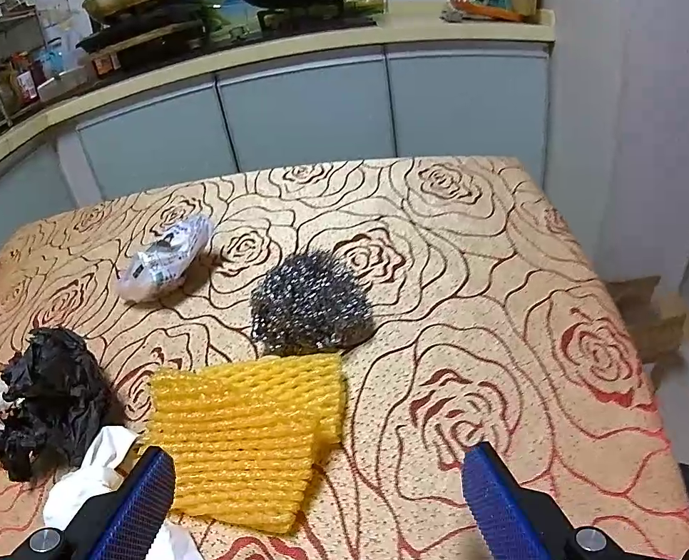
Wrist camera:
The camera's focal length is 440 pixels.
the steel scourer @ x=307, y=306 to the spot at x=175, y=32 straight line:
1.044 m
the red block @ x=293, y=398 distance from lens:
No red block in this image
farther of the spot at x=121, y=133 and the spot at x=453, y=207:
The spot at x=121, y=133
the spot at x=456, y=23 depth estimate:
0.823 m
